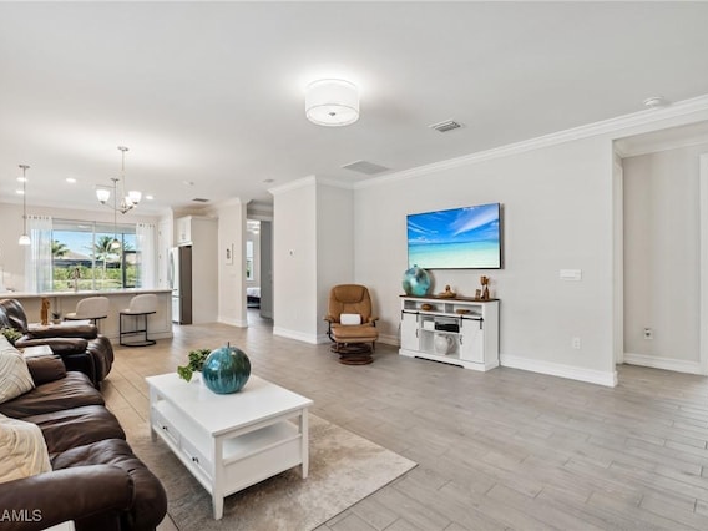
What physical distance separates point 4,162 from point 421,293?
19.4 feet

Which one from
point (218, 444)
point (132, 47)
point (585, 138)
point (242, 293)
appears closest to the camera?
point (218, 444)

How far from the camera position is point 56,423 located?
2.03 meters

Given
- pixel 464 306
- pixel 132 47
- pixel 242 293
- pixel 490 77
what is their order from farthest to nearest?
pixel 242 293, pixel 464 306, pixel 490 77, pixel 132 47

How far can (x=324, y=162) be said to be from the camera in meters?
5.33

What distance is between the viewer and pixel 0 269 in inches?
283

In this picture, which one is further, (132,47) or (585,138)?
(585,138)

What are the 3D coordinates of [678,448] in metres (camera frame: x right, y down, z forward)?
(2.19, 1.23, 2.59)

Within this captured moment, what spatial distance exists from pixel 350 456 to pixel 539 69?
3.05 m

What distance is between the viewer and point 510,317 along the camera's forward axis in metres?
4.69

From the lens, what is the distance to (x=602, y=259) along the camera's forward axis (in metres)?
3.94

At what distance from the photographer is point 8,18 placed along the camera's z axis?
2215 millimetres

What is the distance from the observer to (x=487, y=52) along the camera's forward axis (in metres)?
2.62

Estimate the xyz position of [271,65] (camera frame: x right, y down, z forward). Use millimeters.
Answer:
(-590, -1426, 2745)

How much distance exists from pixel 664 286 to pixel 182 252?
27.9ft

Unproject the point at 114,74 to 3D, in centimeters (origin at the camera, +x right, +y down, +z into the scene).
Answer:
(-177, -142, 285)

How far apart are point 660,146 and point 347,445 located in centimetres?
478

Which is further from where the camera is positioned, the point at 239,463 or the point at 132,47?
the point at 132,47

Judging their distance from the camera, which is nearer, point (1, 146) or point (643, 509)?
point (643, 509)

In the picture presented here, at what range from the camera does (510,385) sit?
394 cm

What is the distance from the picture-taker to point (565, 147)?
13.9 ft

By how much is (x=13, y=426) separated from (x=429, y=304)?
4.54m

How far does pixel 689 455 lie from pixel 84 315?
6.65 meters
